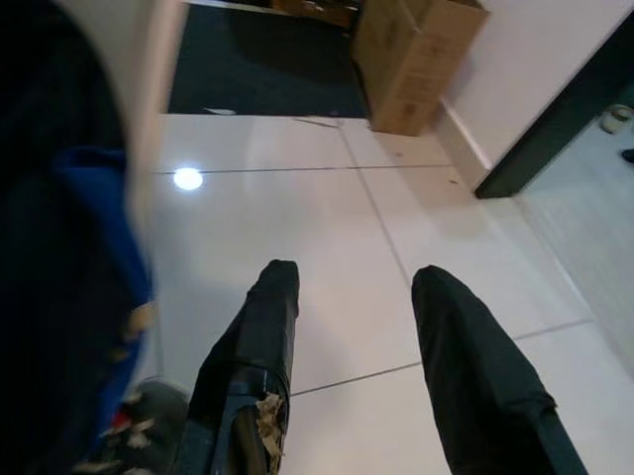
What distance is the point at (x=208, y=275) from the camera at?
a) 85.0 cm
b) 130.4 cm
a)
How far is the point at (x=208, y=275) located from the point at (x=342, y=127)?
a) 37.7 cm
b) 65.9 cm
b)
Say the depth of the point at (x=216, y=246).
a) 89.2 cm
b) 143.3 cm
a)
